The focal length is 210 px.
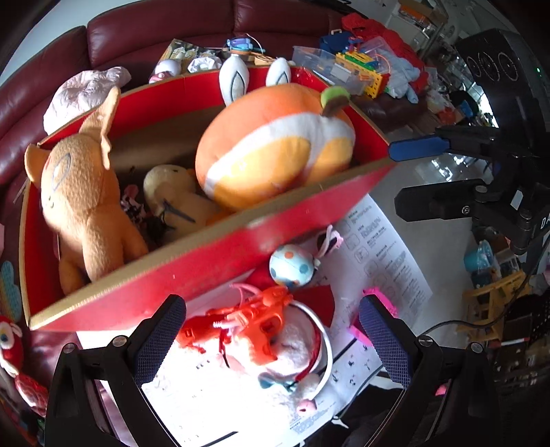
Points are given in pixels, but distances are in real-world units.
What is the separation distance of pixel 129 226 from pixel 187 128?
0.22 m

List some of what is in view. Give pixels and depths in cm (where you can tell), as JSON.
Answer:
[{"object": "pink toy house", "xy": [387, 303]}, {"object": "orange toy gun", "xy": [240, 323], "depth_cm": 28.6}, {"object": "orange round plush", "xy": [275, 147], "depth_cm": 18.0}, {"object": "cream plush", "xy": [171, 192], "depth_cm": 28.3}, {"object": "red cardboard box", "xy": [193, 271]}, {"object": "spotted egg", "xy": [292, 266], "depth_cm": 32.0}]

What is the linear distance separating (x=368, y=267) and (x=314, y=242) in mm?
150

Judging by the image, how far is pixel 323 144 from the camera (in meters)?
0.20

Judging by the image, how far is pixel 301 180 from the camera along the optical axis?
214 mm

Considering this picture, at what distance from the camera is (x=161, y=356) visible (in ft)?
0.26

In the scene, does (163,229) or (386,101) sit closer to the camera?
(163,229)

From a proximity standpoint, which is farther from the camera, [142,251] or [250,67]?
[250,67]

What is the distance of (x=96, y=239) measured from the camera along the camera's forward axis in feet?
0.45

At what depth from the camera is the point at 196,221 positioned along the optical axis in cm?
27.4

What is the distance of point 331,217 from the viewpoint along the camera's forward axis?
1.171ft

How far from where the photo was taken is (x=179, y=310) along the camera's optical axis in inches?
4.06

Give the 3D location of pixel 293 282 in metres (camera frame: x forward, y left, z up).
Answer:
(0.324, -0.031, -0.076)

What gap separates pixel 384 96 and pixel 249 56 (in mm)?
969

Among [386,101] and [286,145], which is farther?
[386,101]

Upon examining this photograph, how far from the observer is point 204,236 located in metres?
0.15

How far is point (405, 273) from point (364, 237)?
0.15 metres

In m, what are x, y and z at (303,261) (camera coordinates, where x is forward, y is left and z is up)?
(0.324, -0.047, -0.043)
